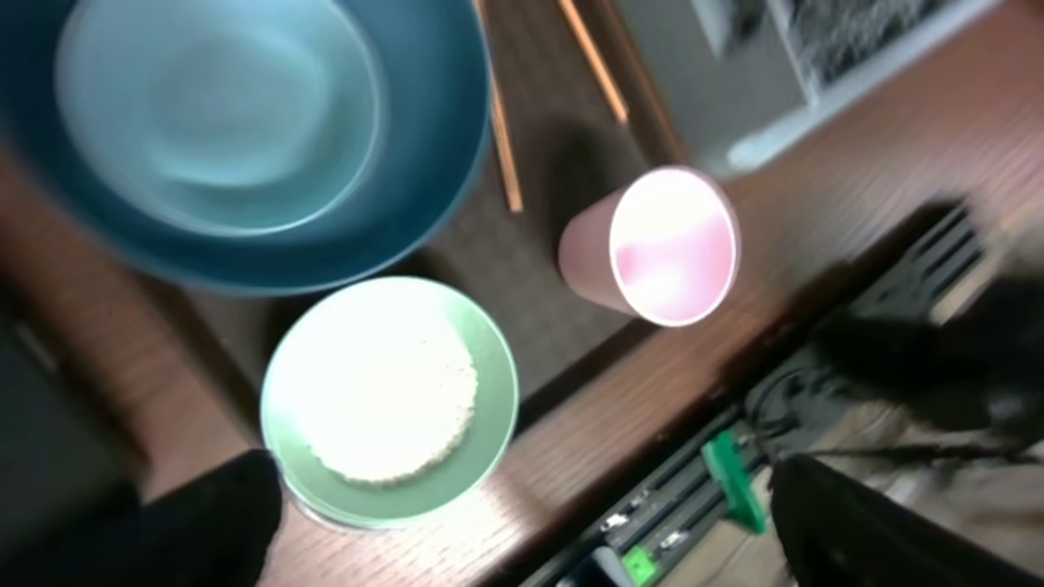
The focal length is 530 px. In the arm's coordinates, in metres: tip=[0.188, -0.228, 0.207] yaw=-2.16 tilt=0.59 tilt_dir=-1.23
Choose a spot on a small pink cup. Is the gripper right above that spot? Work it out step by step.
Small pink cup: at (650, 243)
Spot straight below the gripper: (384, 360)
Offset right in the picture ≈ 0.154 m
Offset up in the picture ≈ 0.067 m
Picture right, in the arm's axes = (cos(yaw), sin(yaw)) = (cos(-2.16), sin(-2.16)) = (-0.556, -0.831)
Picture up, in the arm's axes = (-sin(yaw), cos(yaw)) = (0.831, -0.556)
Move = offset right × picture right + offset up × picture up = 0.154 × (-0.556, -0.831) + 0.067 × (0.831, -0.556) = (-0.030, -0.165) m
Goal = tip + move = (0.188, -0.228) + (-0.030, -0.165) = (0.158, -0.393) m
Distance to move = √((-0.030)² + (-0.165)²) = 0.168 m
Lined up (within 0.02 m)? 0.168 ≥ 0.02, so no
